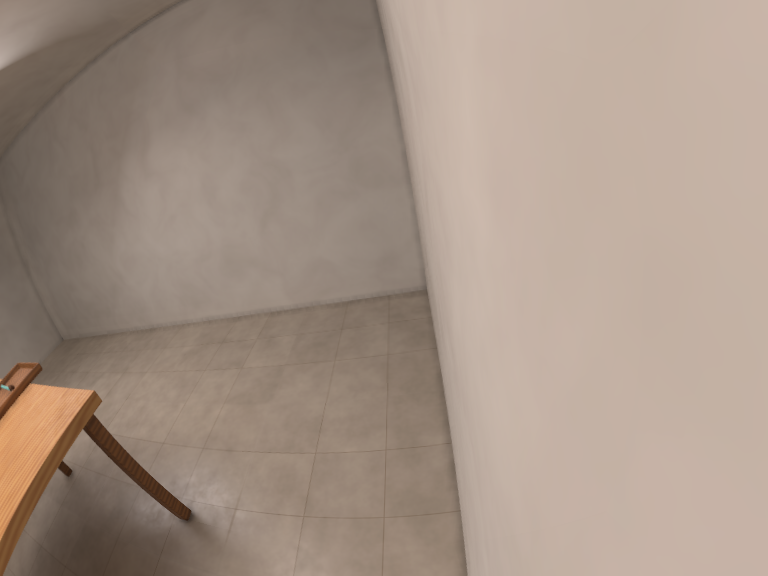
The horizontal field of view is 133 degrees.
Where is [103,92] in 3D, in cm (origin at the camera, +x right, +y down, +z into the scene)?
(-224.5, -156.5, 161.7)

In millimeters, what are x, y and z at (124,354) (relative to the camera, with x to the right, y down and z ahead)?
(-2402, 616, 2349)

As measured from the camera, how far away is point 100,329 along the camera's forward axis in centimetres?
277.5

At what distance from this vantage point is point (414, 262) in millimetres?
2312

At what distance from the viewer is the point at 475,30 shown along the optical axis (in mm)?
119

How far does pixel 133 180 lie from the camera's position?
6.566 ft

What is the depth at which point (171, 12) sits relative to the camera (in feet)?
4.55

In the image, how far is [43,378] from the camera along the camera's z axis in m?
2.16

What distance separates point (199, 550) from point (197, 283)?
2.07 meters

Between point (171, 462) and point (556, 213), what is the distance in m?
1.93

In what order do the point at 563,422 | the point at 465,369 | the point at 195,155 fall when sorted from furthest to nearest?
the point at 195,155 → the point at 465,369 → the point at 563,422

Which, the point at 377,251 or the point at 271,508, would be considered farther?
the point at 377,251

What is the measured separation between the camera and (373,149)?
6.364 ft

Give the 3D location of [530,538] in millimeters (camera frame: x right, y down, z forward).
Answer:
(86, 147, 140)

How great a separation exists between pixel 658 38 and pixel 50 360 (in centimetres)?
491.9

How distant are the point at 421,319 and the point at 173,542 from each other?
1.87m

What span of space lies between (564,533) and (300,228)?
2.27 m

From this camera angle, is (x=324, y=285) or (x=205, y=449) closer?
(x=205, y=449)

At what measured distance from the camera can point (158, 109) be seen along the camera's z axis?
1.75 meters

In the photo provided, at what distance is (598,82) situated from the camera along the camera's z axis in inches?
2.05

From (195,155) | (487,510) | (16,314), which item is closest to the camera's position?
(487,510)

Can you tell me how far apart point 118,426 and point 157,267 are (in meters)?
1.39

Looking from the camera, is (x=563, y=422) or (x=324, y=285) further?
(x=324, y=285)
